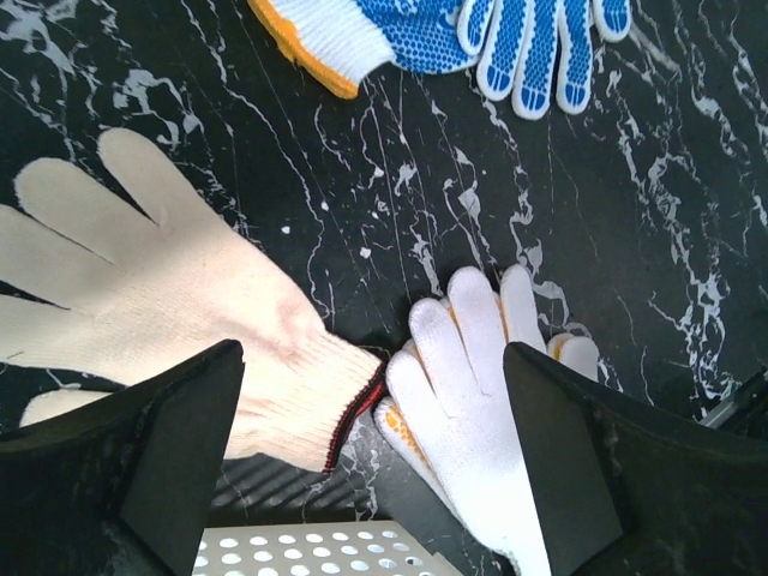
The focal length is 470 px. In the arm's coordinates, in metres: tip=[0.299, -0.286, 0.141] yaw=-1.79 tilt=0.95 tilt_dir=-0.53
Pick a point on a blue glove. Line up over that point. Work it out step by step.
Blue glove: pixel (516, 33)
Going straight down, the gripper lands at: (291, 329)
Error right in the image ~ 0.145 m
Error up in the image ~ 0.191 m
Image right, in the arm's axes = (cos(yaw), sin(yaw)) = (cos(-1.79), sin(-1.79)) = (-0.217, -0.976)
Image up, in the arm's axes = (-sin(yaw), cos(yaw)) = (0.976, -0.217)
Move = error right * image right + error up * image up = 0.145 * (-0.217, -0.976) + 0.191 * (0.976, -0.217) = (0.155, -0.183) m
Target = tip + move = (0.299, -0.286) + (0.155, -0.183) = (0.454, -0.469) m
Distance to move = sqrt(0.155**2 + (-0.183)**2) = 0.240 m
Lined up to begin with (within 0.02 m)? 0.240 >= 0.02, so no
